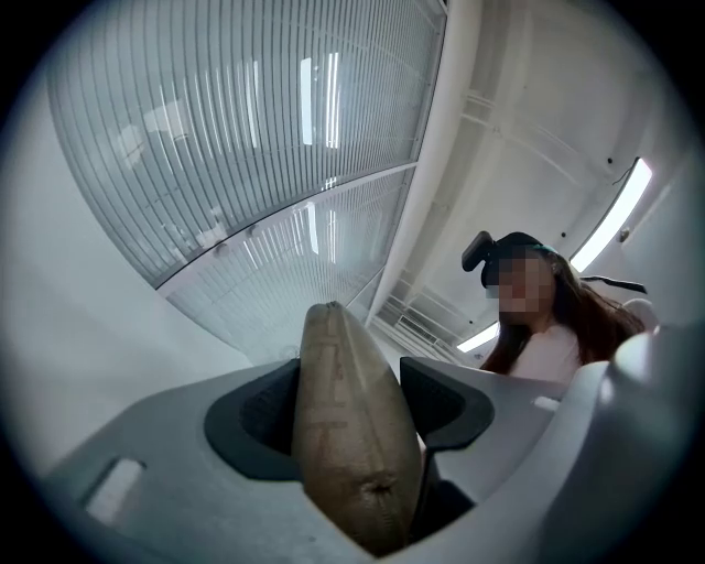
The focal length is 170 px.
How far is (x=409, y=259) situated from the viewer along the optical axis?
3.14 metres

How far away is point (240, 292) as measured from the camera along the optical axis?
19.86 inches

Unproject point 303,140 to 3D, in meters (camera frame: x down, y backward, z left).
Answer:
(-0.406, -0.393, 0.144)

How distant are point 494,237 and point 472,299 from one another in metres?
1.24

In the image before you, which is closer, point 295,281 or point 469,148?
point 295,281

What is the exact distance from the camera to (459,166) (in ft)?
5.42

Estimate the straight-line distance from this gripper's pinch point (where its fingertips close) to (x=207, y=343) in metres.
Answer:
0.51

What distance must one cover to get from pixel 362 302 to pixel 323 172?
170.4cm

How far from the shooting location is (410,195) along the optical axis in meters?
1.30

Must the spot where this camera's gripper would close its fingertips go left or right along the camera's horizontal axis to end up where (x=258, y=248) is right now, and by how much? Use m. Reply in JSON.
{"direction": "left", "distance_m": 0.308}

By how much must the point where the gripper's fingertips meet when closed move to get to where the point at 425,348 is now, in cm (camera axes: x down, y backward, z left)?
(148.6, -323.2, -159.7)

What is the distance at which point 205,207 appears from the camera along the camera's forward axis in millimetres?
289

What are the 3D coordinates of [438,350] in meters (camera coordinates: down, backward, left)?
(1.603, -3.296, -1.914)

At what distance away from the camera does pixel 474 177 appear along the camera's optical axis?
5.320 feet

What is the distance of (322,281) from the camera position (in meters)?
0.95

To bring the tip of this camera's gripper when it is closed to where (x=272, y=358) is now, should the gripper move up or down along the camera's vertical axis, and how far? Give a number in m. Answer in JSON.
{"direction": "down", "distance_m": 0.443}

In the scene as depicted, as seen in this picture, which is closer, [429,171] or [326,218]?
[326,218]

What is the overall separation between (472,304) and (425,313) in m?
1.10

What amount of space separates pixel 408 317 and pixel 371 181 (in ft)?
10.98

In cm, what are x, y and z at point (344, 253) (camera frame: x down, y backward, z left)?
(-15.2, -99.8, 5.2)

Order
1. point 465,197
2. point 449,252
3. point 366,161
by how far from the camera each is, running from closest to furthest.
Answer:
point 366,161
point 465,197
point 449,252

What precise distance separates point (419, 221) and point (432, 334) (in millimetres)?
2578

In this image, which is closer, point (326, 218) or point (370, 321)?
point (326, 218)

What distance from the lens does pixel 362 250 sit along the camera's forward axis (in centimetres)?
121.4

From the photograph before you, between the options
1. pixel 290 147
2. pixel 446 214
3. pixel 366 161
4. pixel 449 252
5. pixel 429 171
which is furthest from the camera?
pixel 449 252

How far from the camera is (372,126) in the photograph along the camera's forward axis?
0.57 metres

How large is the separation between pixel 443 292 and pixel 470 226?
1412mm
